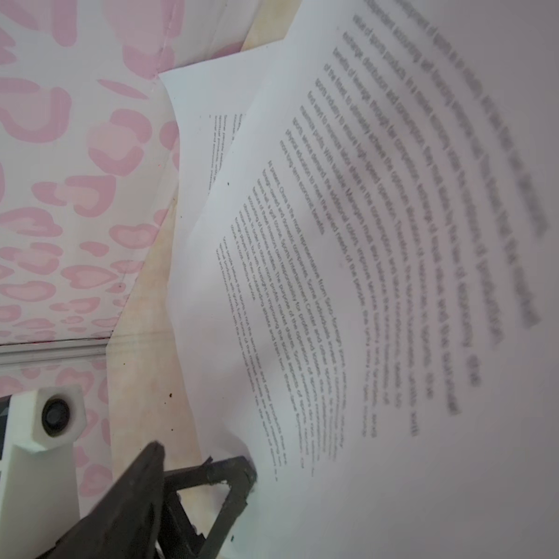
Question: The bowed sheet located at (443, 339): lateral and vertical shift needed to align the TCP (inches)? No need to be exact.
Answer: Roughly 2 in to the right and 1 in up.

